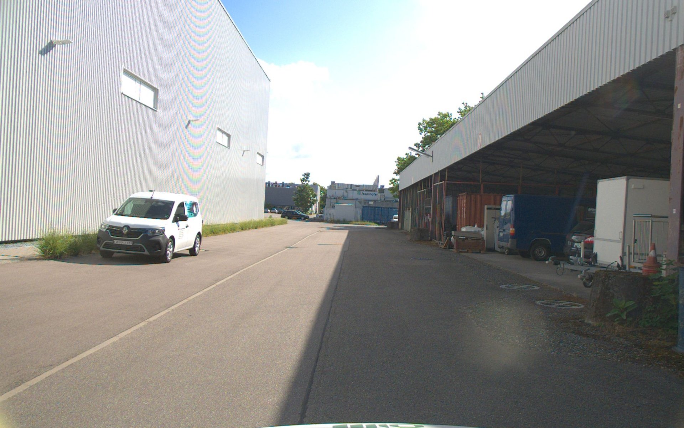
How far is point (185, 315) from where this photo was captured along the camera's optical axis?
8.62 m

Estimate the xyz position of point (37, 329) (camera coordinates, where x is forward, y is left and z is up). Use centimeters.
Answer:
(716, 385, -141)

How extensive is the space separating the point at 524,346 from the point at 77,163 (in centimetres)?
1767

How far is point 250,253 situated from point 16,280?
404 inches

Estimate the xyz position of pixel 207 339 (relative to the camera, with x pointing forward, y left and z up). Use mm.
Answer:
(7013, 1703, -1500)

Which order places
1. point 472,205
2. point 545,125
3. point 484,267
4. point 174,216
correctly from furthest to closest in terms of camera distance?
point 472,205
point 545,125
point 484,267
point 174,216

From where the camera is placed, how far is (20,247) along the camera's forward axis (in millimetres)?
16186

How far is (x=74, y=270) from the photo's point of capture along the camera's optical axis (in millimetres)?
12511

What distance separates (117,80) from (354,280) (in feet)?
48.8

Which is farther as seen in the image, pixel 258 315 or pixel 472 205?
pixel 472 205

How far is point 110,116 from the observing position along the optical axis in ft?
73.5

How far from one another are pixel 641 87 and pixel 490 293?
325 inches

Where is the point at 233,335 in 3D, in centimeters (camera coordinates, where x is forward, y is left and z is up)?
(721, 143, -149)

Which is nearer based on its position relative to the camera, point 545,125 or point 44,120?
point 44,120

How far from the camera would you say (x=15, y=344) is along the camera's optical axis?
639cm

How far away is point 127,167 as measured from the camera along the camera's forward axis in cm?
2437

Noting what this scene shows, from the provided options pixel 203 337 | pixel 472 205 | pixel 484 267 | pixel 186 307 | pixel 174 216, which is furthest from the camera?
pixel 472 205

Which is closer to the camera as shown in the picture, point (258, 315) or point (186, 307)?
point (258, 315)

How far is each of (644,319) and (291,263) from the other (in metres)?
11.4

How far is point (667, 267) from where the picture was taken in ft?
25.5

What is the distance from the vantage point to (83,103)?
20155 mm

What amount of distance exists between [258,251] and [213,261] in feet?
16.1

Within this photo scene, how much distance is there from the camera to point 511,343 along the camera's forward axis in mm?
6974
